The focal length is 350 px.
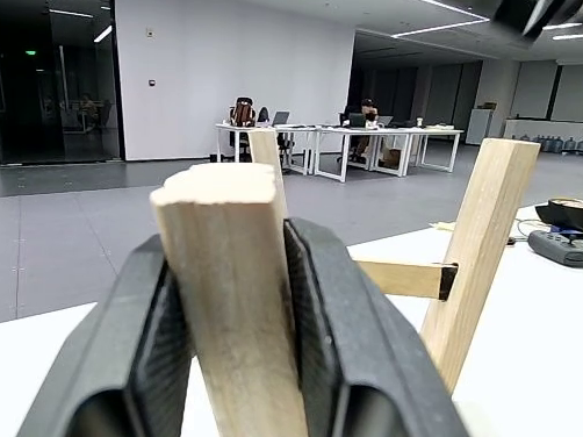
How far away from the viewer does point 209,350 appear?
0.077 meters

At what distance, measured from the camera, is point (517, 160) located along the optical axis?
215 millimetres

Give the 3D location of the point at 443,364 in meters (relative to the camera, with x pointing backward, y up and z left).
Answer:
(-0.258, -0.104, -0.107)

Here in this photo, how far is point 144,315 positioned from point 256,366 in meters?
0.030

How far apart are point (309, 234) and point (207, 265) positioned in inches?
0.91

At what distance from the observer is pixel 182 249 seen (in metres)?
0.067

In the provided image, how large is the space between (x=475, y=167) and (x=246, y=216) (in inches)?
8.63

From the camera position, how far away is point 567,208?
0.770 metres

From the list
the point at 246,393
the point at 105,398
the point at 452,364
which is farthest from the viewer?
the point at 452,364

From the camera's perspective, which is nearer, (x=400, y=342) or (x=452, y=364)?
(x=400, y=342)

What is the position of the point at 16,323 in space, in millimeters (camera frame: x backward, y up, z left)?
(-370, -118, 307)

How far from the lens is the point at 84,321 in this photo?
0.194 ft

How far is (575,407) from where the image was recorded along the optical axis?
325mm

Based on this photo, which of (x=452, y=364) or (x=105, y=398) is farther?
(x=452, y=364)

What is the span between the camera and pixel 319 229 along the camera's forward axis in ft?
0.259

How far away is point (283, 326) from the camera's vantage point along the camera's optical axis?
7.4cm

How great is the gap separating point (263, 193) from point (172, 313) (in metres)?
0.029

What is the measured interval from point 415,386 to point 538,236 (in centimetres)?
78.3

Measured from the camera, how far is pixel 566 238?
687 millimetres

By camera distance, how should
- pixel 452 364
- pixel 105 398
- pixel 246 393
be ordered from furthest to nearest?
pixel 452 364 > pixel 246 393 > pixel 105 398

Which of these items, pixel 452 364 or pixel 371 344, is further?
pixel 452 364

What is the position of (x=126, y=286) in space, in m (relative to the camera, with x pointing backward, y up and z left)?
(-0.064, -0.013, 0.031)

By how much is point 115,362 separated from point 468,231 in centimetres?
24.0
